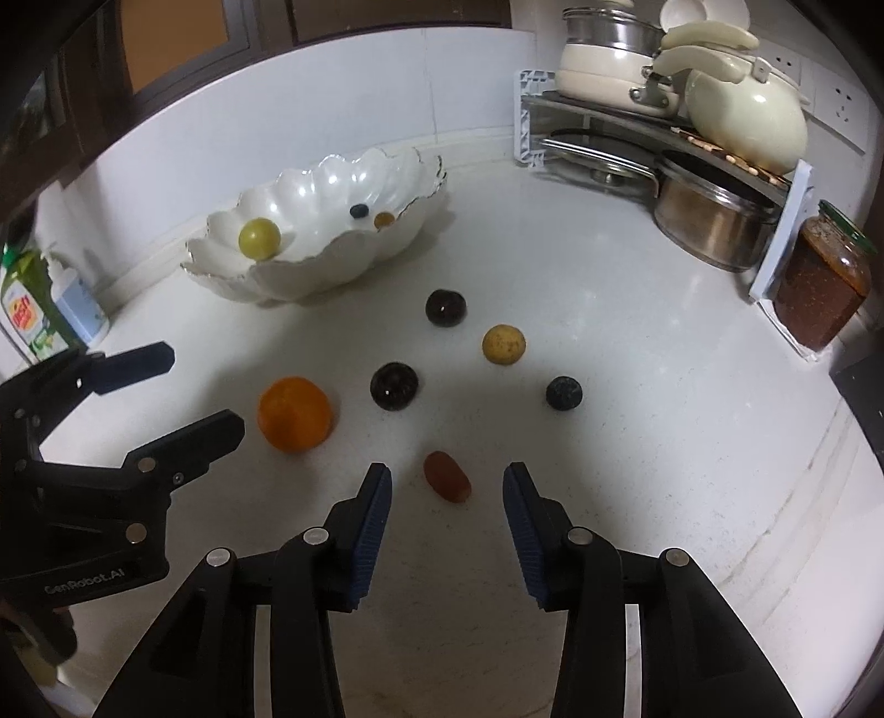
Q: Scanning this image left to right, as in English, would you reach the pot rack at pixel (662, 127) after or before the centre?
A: After
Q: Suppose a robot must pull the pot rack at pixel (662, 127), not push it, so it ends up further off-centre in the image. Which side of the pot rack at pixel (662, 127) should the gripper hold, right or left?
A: Right
